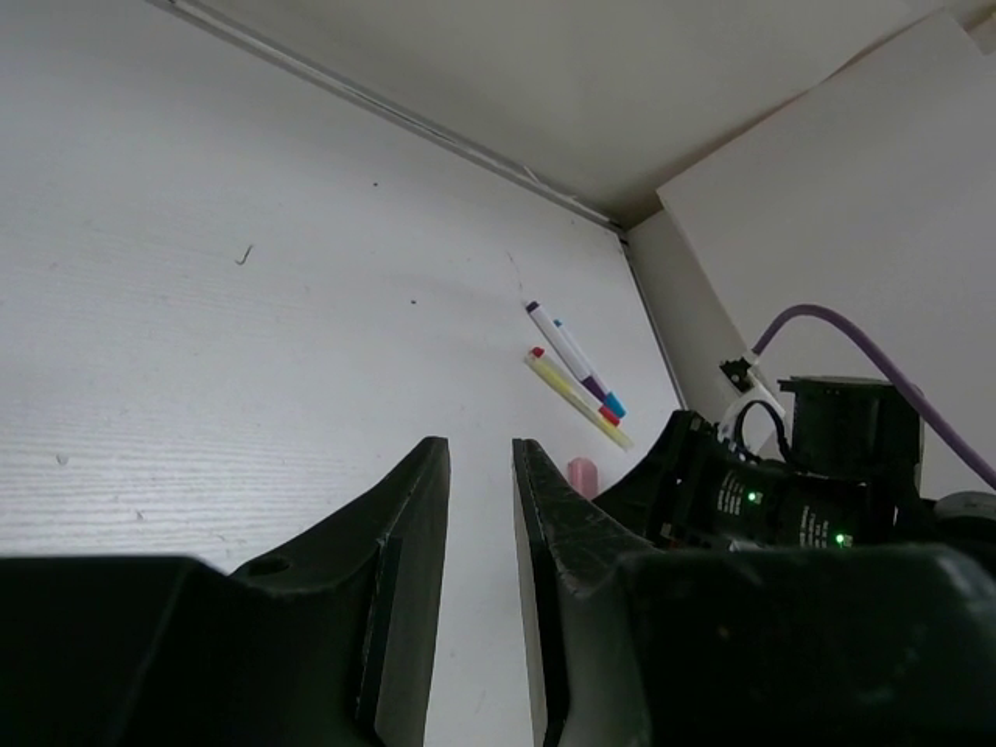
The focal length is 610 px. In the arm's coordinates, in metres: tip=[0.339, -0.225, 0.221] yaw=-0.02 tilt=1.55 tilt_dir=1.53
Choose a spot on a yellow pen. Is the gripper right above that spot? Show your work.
Yellow pen: pixel (534, 361)
Where the gripper would land: (167, 628)
Error right in the picture ≈ 0.235 m
Error up in the picture ≈ 0.279 m
Picture right, in the arm's axes = (cos(yaw), sin(yaw)) = (cos(-0.02), sin(-0.02)) = (1.000, -0.020)
Picture up, in the arm's axes = (-sin(yaw), cos(yaw)) = (0.020, 1.000)
Move = error right × picture right + error up × picture up = 0.235 × (1.000, -0.020) + 0.279 × (0.020, 1.000) = (0.241, 0.274) m
Target = tip + move = (0.339, -0.225) + (0.241, 0.274) = (0.580, 0.049) m
Length of the move = √(0.241² + 0.274²) = 0.365 m
Lined up (within 0.02 m)? 0.365 ≥ 0.02, so no
